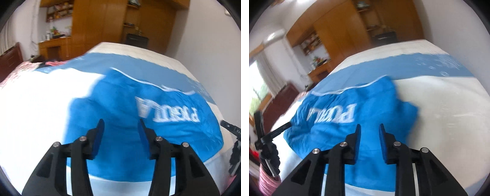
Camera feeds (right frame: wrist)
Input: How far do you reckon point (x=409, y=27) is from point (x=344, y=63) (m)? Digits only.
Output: 2.109
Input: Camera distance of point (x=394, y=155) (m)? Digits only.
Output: 0.068
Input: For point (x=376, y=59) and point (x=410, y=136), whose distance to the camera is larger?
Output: point (x=376, y=59)
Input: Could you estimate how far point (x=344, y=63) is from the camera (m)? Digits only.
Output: 0.835
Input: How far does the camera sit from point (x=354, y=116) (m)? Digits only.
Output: 0.213
